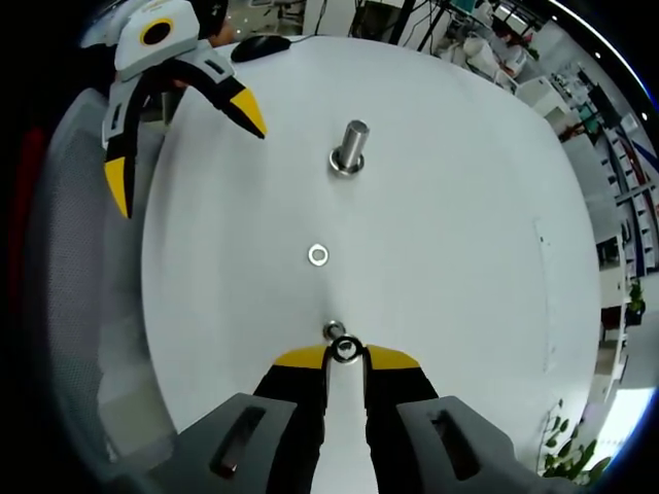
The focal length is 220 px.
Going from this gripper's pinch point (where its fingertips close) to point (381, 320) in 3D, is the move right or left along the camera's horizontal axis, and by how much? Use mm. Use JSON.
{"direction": "right", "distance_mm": 38}

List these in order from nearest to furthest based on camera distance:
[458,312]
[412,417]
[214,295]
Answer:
1. [412,417]
2. [214,295]
3. [458,312]

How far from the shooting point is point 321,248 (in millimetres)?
201

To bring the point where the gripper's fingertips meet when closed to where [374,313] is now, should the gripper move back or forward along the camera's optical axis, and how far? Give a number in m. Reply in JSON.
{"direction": "forward", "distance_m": 0.071}

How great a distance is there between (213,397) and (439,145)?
0.408 meters

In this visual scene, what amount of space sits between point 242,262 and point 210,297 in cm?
4.7

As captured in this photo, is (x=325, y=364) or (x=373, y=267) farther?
(x=373, y=267)

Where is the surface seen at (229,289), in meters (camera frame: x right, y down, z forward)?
(-0.098, 0.035, 0.181)

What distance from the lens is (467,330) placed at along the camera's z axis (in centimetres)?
20.8

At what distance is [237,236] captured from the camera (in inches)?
7.55

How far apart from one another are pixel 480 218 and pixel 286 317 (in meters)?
0.261

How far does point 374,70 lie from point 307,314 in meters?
0.390

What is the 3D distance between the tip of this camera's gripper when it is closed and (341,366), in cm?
7.2

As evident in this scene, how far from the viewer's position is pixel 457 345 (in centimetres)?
20.3

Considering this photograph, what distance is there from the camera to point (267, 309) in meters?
0.183

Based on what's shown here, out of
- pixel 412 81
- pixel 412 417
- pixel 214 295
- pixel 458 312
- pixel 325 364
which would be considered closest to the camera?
pixel 412 417

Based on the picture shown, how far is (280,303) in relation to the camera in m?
0.186

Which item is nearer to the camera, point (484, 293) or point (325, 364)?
point (325, 364)

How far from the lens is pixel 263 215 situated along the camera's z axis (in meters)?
0.199

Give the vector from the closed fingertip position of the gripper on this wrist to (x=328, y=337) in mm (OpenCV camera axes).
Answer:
(-11, 13, 55)

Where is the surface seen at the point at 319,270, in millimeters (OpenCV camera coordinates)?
(-15, 17, 197)

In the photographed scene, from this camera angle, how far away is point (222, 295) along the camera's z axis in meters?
0.179

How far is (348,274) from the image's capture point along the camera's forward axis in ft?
0.657

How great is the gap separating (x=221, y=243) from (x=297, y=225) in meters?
0.075

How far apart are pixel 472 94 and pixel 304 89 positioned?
1.237 feet

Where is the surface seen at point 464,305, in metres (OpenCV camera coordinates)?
(0.146, 0.061, 0.213)

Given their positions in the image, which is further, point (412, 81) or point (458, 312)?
point (412, 81)
